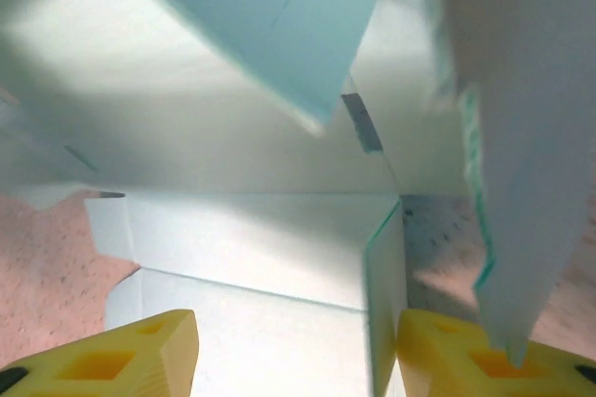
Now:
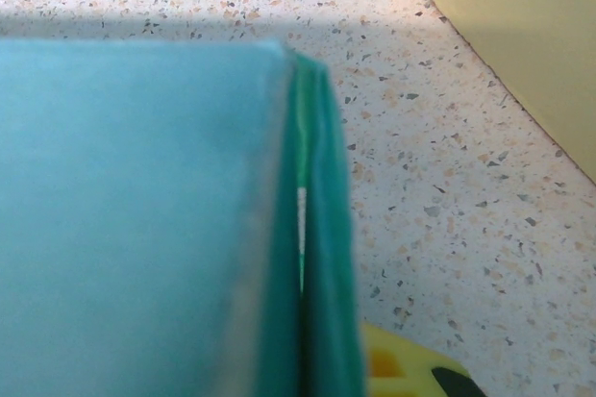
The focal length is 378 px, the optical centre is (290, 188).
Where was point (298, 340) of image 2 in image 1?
on the gripper
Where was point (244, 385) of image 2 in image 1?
on the gripper
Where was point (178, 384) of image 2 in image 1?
on the gripper
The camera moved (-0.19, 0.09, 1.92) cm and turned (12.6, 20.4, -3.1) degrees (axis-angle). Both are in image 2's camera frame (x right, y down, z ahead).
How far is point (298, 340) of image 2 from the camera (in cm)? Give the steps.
In image 1: it moves with the camera, so can't triangulate
Depth by eye ≈ 7.4 cm
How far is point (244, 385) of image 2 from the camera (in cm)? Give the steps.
In image 1: it moves with the camera, so can't triangulate
Depth by eye ≈ 6.1 cm
